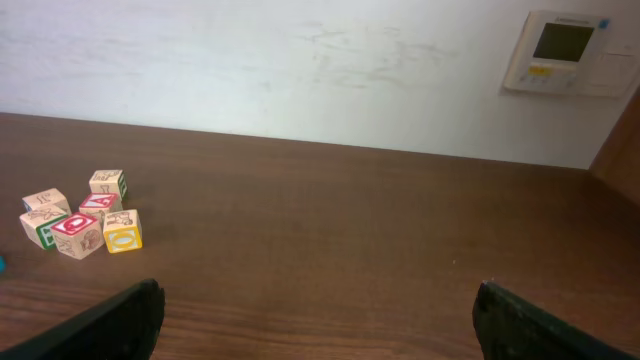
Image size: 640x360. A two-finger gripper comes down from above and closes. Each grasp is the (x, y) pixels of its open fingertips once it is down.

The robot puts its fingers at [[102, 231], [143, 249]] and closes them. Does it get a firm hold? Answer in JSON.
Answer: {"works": false, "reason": "blocked"}

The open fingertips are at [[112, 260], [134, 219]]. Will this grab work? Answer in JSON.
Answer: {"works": true}

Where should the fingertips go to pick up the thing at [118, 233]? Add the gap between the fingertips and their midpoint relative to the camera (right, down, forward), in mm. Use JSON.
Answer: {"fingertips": [[103, 259], [146, 221]], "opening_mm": 64, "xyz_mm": [-202, 64, 342]}

